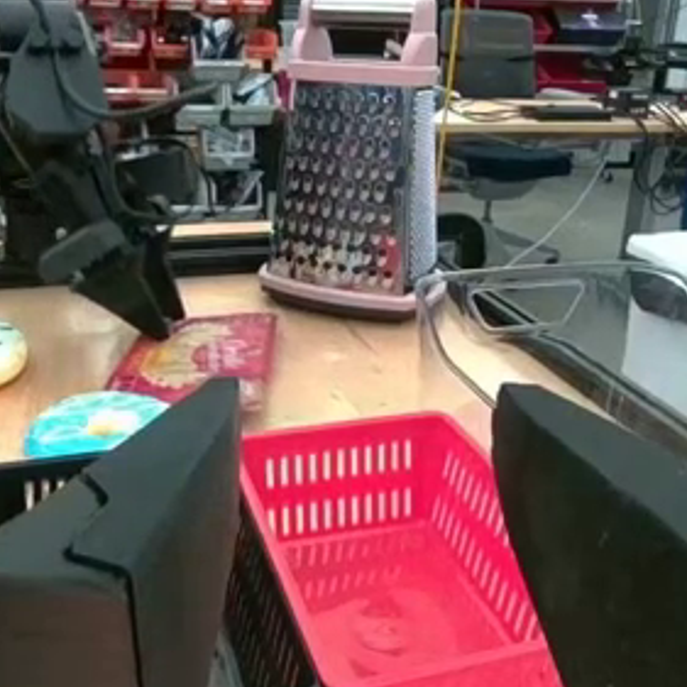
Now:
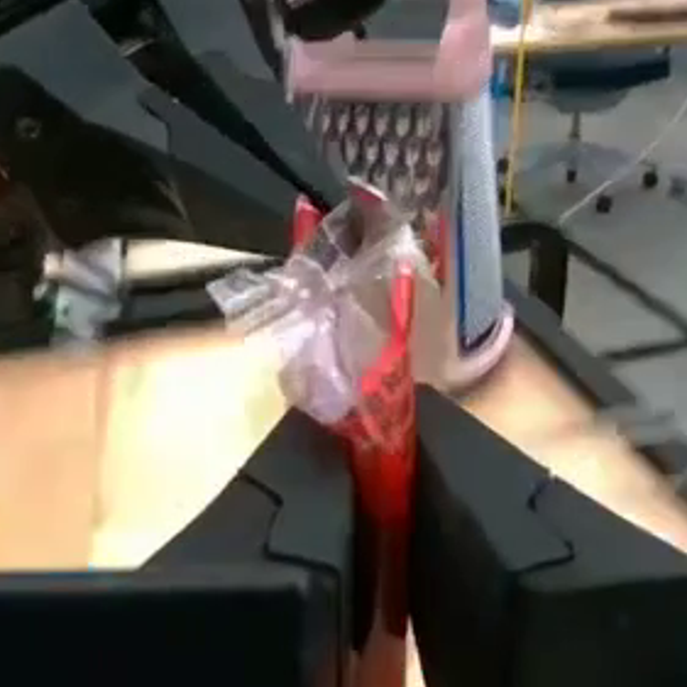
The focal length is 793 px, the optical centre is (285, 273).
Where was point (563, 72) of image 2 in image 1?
[477, 160]
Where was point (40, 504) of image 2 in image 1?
[80, 367]
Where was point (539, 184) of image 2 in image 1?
hidden
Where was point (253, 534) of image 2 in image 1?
on the gripper
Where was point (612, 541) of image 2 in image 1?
on the gripper
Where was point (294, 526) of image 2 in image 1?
on the gripper
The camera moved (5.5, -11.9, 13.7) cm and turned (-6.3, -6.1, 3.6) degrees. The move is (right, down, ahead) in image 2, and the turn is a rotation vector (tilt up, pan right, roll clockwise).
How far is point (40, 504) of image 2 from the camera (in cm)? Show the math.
Match in image 1: (80, 367)
Lens distortion: small
With the camera's turn undone = (80, 367) rotated by (6.3, 6.1, -3.6) degrees = (173, 288)
Shift in y = 288 - 504 = -216 px
Pixels from centre = 288 - 273 = 15 px
Depth = (focal length * move down - pixels from centre * move ahead) / shift = (793 * (-11.9) - 15 * 13.7) / (-216) = (-9436.7 - 205.5) / (-216) = -9642.2 / (-216) = 44.6 cm
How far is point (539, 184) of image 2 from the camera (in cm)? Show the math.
Match in image 1: hidden, so can't triangulate
Depth: about 309.3 cm
